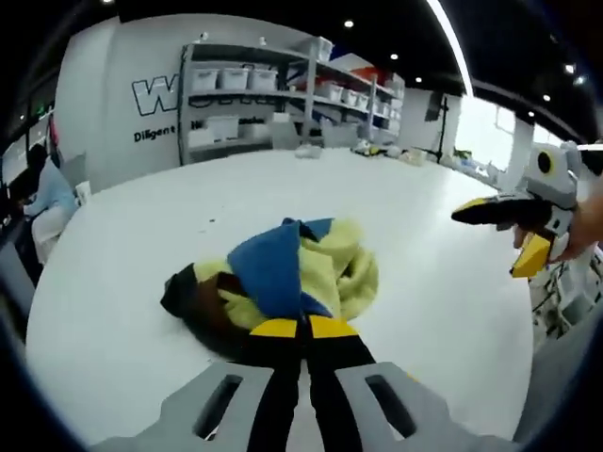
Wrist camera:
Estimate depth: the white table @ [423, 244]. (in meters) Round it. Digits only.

0.33

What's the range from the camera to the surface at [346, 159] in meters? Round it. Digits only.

0.99

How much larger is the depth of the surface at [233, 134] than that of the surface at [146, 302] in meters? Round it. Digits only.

1.84

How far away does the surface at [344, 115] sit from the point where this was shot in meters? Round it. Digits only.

3.43

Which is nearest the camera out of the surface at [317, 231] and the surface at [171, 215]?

surface at [317, 231]

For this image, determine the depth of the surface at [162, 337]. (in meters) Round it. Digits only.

0.14

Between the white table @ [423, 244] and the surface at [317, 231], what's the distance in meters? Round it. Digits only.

0.24

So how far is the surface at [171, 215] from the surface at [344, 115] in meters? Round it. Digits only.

3.88

